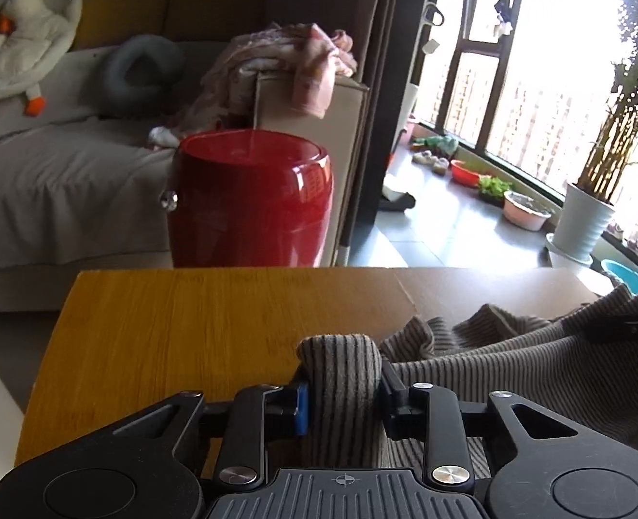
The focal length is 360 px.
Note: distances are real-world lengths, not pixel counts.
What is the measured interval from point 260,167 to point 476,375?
36.0 centimetres

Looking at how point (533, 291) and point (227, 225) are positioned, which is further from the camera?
point (227, 225)

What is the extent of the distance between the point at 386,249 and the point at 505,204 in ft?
3.60

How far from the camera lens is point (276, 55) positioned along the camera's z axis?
0.67 metres

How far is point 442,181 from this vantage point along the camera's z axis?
2.46m

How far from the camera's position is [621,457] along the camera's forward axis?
4.6 centimetres

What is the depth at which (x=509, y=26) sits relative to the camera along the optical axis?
6.901ft

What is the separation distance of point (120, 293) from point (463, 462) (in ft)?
0.81

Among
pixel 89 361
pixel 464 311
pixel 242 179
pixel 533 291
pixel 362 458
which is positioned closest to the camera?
pixel 362 458

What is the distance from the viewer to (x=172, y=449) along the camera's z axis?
6.5 centimetres

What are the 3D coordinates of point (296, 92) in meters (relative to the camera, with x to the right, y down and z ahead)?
(-0.048, -0.330, 0.659)

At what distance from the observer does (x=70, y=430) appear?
0.14 metres

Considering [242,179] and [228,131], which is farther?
[228,131]

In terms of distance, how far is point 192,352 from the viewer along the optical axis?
20.3 centimetres

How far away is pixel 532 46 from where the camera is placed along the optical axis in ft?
6.61

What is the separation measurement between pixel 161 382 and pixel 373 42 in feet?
3.15

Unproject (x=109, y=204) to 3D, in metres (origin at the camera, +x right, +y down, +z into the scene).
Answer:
(-0.446, -0.122, 0.670)

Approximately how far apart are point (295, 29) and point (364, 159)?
45.8 cm

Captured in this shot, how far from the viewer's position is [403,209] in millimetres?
1834

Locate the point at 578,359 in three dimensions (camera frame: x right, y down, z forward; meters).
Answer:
(0.155, 0.058, 0.170)

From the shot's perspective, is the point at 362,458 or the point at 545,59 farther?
the point at 545,59

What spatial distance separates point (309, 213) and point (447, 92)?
10.687ft

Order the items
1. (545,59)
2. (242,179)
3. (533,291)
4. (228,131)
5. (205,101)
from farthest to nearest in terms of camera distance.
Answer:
(545,59) > (205,101) > (228,131) > (242,179) > (533,291)
